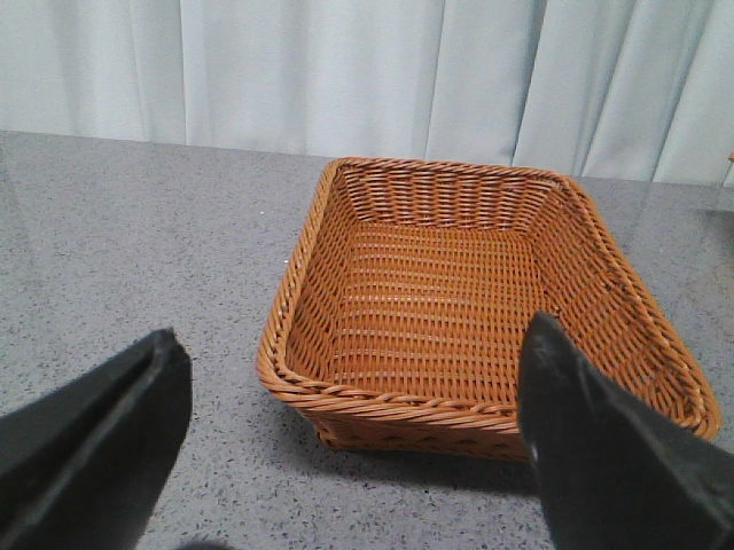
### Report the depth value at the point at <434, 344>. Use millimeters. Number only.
407

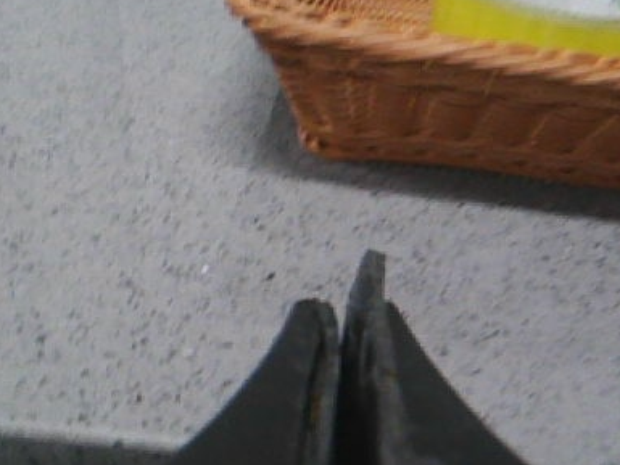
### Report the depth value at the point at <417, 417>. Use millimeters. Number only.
76

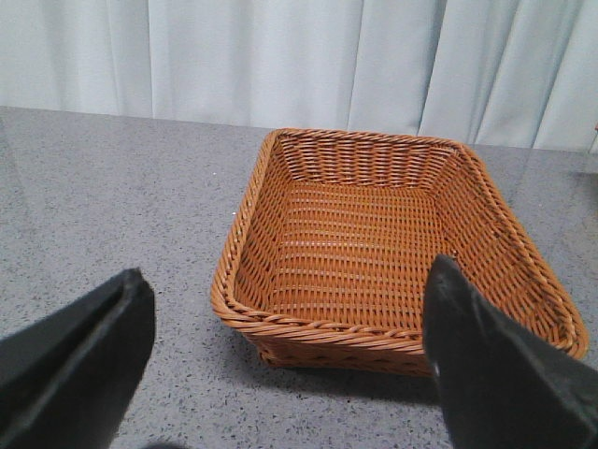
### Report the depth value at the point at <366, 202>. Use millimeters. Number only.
535

